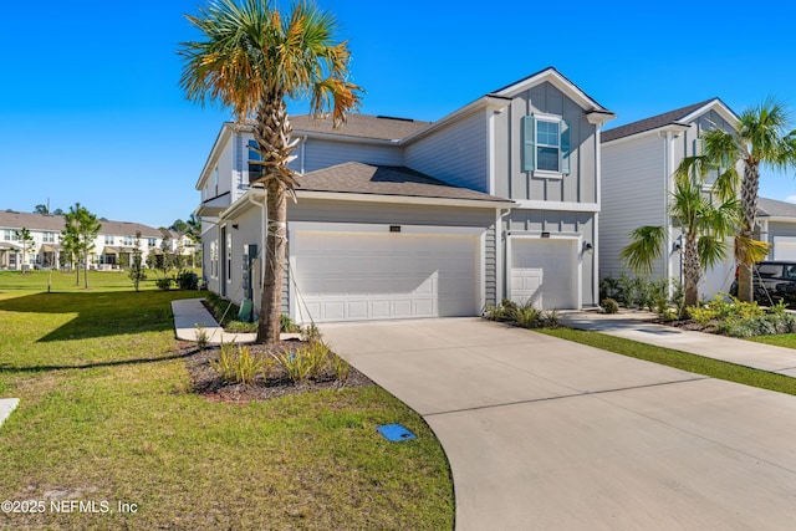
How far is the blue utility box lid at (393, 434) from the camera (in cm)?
462.7
